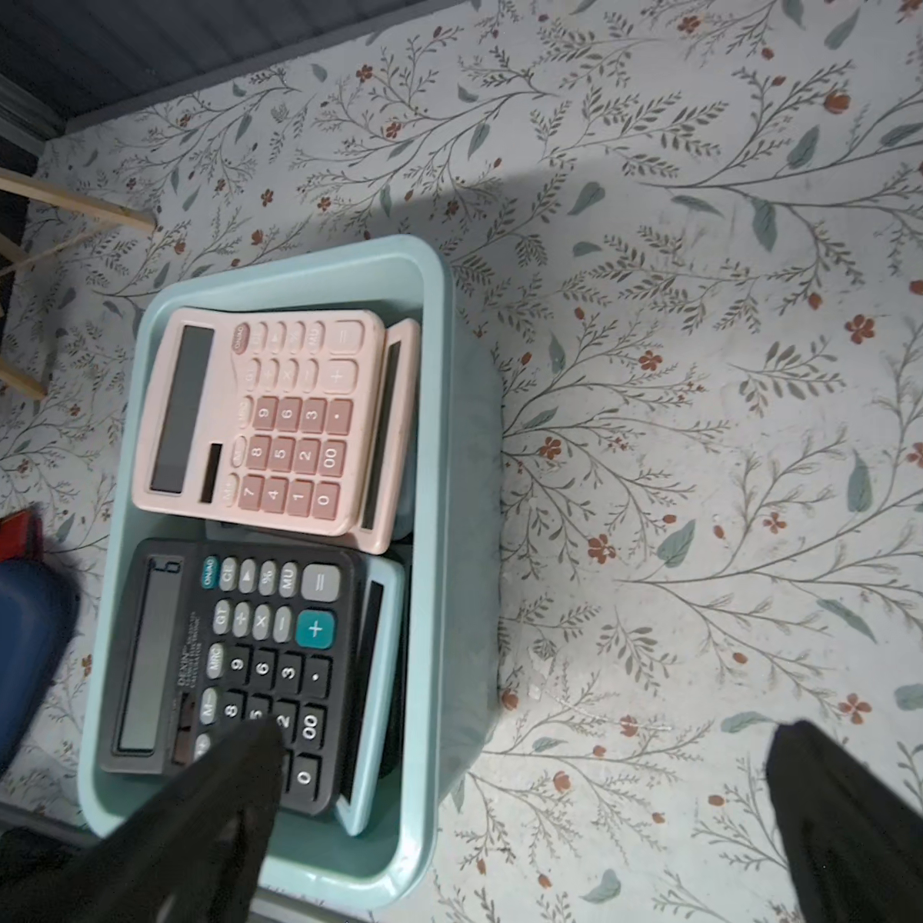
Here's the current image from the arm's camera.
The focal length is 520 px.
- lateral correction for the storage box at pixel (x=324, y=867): left
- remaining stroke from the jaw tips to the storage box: 66 mm
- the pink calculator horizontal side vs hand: left
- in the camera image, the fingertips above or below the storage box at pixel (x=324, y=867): above
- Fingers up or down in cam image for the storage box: down
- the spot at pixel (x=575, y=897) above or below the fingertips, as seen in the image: below
